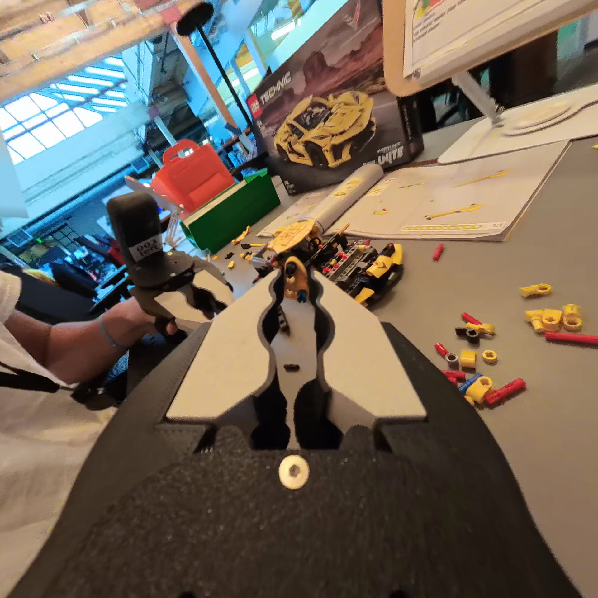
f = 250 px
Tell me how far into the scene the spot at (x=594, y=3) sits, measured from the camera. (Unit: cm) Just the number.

22.1

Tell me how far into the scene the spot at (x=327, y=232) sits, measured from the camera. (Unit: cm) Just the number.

42.5

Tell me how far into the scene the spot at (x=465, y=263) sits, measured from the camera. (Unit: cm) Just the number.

23.7

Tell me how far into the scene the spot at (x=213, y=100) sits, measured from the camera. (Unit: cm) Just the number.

468.3

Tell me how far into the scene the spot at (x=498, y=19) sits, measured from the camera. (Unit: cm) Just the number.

27.2

